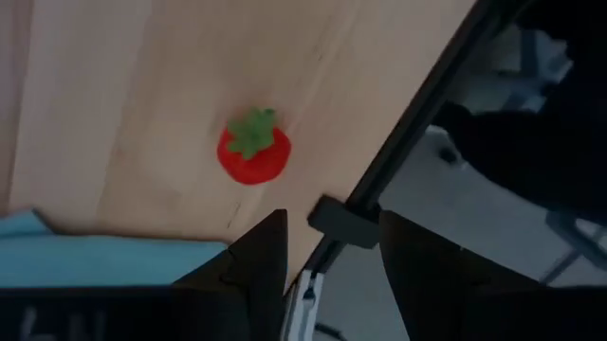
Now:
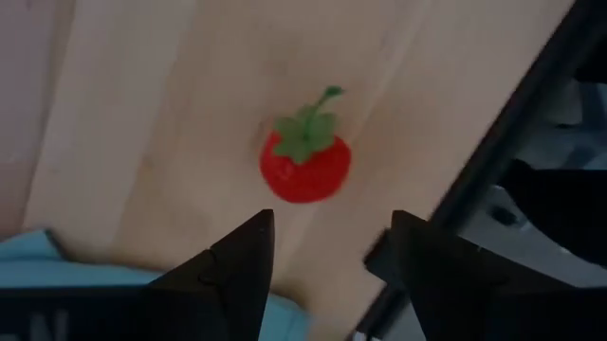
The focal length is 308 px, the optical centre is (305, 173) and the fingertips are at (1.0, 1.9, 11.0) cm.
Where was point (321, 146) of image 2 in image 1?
[264, 146]
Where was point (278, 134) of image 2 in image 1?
[230, 133]
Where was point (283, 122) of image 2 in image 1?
[234, 124]
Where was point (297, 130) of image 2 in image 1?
[246, 130]
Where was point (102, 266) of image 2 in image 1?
[92, 237]
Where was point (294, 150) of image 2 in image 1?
[244, 147]
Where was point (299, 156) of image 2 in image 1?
[247, 154]
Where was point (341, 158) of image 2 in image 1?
[283, 151]
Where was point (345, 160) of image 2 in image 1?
[285, 152]
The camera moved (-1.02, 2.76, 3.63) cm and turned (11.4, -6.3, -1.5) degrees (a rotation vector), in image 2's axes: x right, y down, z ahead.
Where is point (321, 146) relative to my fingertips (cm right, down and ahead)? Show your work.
Same point in image 1: (264, 146)
Lens distortion: small
Without the rotation = (264, 146) rotated by (-11.4, 6.3, 1.5) degrees = (298, 207)
Disparity in y = 207 − 146 = 61 px
Pixels from centre = 207 − 173 = 34 px
Depth = (focal length × move down − pixels from centre × move ahead) / disparity = (308 × 2.76 − 34 × 3.63) / 61 = (850.08 − 123.42) / 61 = 726.66 / 61 = 11.9 cm
Right of the camera = (x − centre x) × depth / focal length = (321 − 305) × 11.9 / 308 = 0.6 cm
Down from the camera = (y − centre y) × depth / focal length = (146 − 173) × 11.9 / 308 = -1.0 cm
From the fingertips = (right, down, depth) − fingertips = (0.6, -1.0, 11.9) − (1.0, 1.9, 11.0) = (-0.4, -2.9, 0.9) cm
Would closing now pinch that exact spot? no
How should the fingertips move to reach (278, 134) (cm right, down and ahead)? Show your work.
Same point in image 1: (230, 133)
Lens distortion: small
Without the rotation = (230, 133) rotated by (-11.4, 6.3, 1.5) degrees = (266, 193)
Disparity in y = 193 − 134 = 59 px
Pixels from centre = 193 − 173 = 20 px
Depth = (focal length × move down − pixels from centre × move ahead) / disparity = (308 × 2.76 − 20 × 3.63) / 59 = (850.08 − 72.6) / 59 = 777.48 / 59 = 13.2 cm
Right of the camera = (x − centre x) × depth / focal length = (278 − 305) × 13.2 / 308 = -1.2 cm
Down from the camera = (y − centre y) × depth / focal length = (134 − 173) × 13.2 / 308 = -1.7 cm
From the fingertips = (right, down, depth) − fingertips = (-1.2, -1.7, 13.2) − (1.0, 1.9, 11.0) = (-2.2, -3.6, 2.2) cm
Would closing now pinch that exact spot? no
